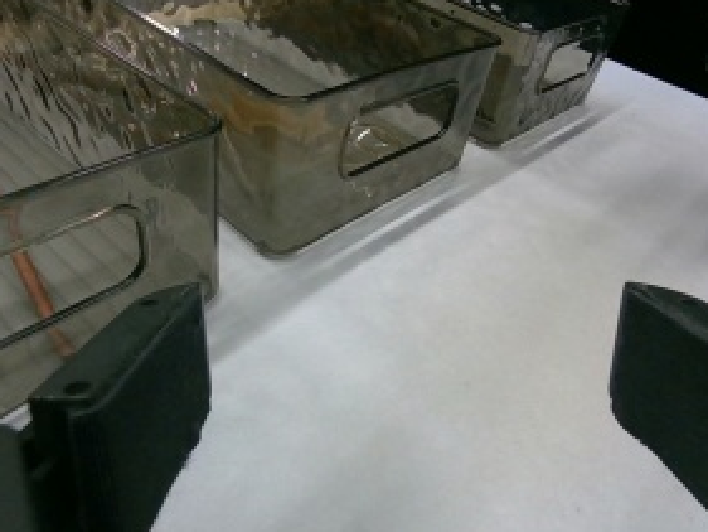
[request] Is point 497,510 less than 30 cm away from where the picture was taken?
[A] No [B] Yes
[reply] [B] Yes
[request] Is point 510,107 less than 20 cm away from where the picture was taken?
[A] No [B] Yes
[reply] [A] No
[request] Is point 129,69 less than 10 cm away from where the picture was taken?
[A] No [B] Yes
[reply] [A] No
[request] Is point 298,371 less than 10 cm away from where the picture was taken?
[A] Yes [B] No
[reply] [B] No
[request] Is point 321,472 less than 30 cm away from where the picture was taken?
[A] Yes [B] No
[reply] [A] Yes
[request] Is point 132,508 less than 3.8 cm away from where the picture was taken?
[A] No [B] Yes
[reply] [A] No
